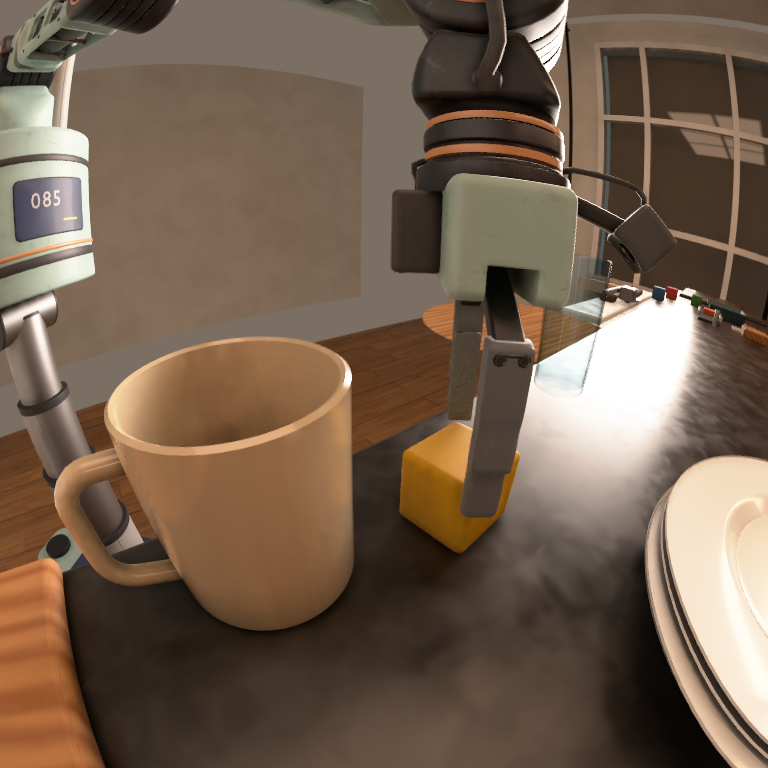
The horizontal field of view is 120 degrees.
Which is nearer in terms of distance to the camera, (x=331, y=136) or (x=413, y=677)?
(x=413, y=677)

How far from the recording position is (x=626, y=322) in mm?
709

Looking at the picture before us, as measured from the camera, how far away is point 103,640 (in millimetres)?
112

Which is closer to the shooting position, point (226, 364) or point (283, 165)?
point (226, 364)

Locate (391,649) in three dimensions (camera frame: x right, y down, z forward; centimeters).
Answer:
(0.3, 12.0, 13.5)

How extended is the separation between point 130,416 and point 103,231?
153.09 inches

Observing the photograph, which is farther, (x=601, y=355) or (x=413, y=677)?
(x=601, y=355)

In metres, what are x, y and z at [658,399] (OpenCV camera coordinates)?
(0.338, 0.019, 0.362)

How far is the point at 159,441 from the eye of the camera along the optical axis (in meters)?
0.151

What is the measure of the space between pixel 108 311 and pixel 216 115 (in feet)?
7.652

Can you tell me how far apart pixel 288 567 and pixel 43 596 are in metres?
0.148

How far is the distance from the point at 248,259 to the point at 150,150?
169.3cm

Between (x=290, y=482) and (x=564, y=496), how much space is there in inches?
7.95

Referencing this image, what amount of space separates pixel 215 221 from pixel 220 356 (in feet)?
13.130

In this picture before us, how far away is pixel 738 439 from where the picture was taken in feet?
0.893

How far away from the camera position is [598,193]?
2.081 metres

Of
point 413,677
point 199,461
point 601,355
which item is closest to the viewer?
point 199,461

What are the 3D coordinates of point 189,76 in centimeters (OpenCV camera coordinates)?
(-200.8, -317.4, 243.5)

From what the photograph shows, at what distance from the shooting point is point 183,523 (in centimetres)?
10.1

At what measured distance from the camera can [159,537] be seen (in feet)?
0.383

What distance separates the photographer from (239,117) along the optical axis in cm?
300.6

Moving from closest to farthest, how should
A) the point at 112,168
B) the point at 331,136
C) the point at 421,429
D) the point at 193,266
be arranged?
the point at 421,429 → the point at 112,168 → the point at 193,266 → the point at 331,136

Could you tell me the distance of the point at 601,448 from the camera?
0.910 ft
